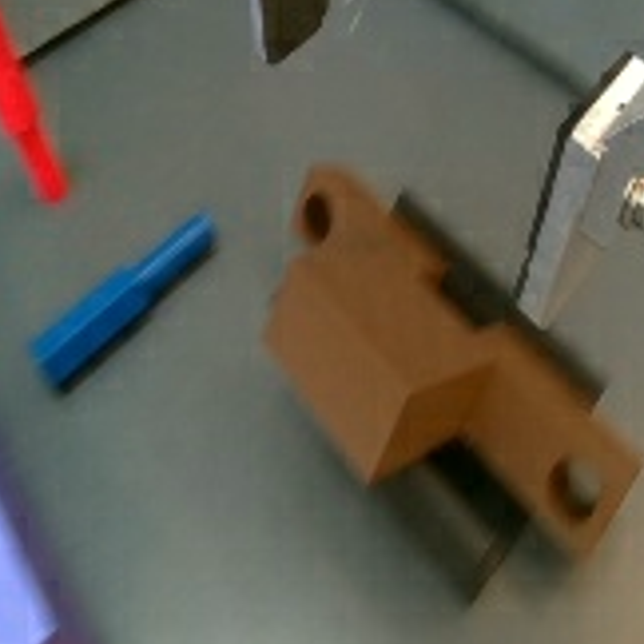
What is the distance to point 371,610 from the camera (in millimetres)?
263

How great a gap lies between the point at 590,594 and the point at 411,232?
0.144m

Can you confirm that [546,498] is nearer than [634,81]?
No

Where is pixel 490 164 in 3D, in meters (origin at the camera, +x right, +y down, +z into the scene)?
(0.101, -0.071, 0.364)

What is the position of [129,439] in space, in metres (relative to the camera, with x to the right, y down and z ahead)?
(-0.092, 0.042, 0.308)

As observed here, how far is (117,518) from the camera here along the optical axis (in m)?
0.291

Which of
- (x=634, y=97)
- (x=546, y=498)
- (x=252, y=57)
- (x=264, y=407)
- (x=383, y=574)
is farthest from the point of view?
(x=252, y=57)

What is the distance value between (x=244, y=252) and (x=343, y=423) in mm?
156

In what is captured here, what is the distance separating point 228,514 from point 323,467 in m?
0.045

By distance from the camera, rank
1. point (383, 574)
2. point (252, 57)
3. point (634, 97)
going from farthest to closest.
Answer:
point (252, 57) → point (383, 574) → point (634, 97)

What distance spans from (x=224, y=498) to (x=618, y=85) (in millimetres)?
230

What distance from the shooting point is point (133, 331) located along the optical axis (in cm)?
33.5

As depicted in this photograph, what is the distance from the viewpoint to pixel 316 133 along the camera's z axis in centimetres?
38.8

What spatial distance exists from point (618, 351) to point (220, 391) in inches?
7.83

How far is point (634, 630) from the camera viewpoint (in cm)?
24.9

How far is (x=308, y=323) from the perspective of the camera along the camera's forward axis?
0.729 ft

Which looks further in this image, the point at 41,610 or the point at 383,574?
the point at 383,574

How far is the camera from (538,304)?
125 millimetres

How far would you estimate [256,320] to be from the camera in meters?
0.331

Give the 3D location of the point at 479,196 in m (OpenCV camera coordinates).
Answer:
(0.091, -0.055, 0.355)

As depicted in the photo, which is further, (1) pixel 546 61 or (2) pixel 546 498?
(1) pixel 546 61

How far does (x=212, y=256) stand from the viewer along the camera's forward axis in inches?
13.88

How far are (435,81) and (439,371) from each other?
8.99 inches
